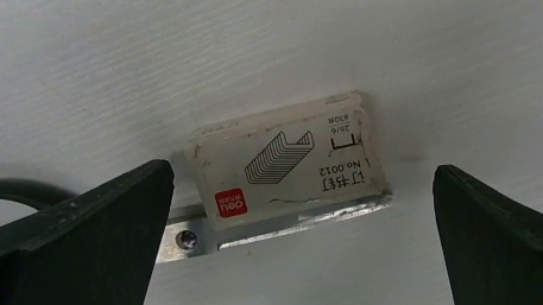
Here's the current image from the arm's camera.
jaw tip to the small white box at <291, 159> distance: 1.2 centimeters.
